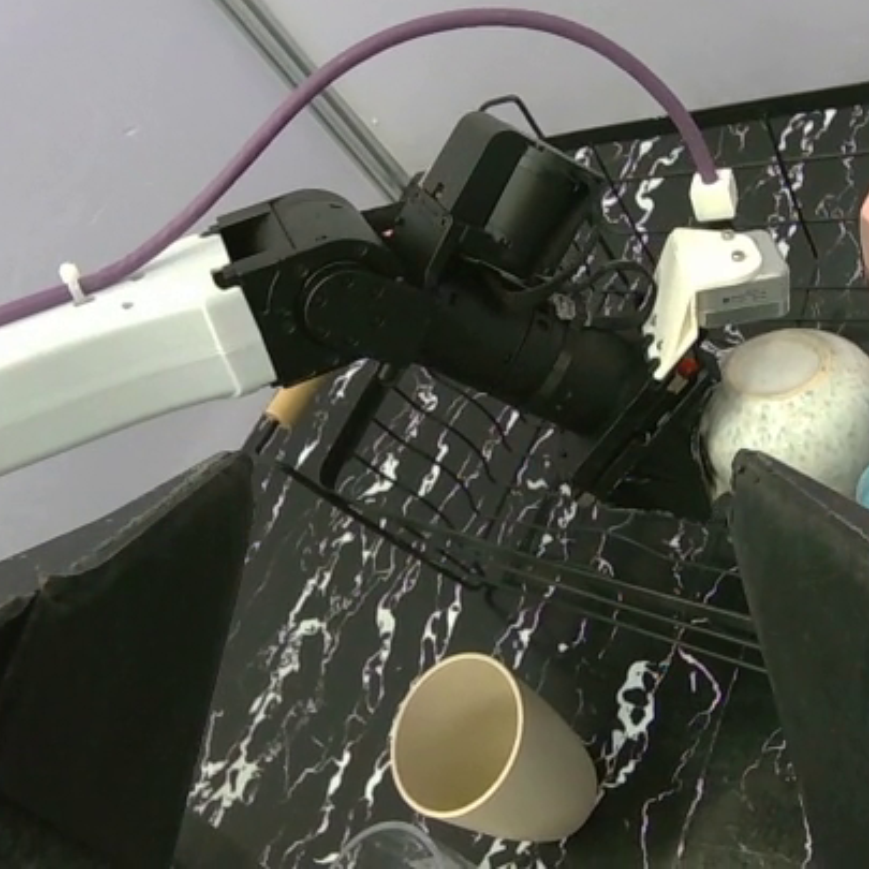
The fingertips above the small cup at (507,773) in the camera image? yes
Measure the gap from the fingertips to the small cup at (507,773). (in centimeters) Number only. 28.8
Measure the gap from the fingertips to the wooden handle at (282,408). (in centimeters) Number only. 37.1
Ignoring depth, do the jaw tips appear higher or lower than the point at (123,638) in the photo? higher
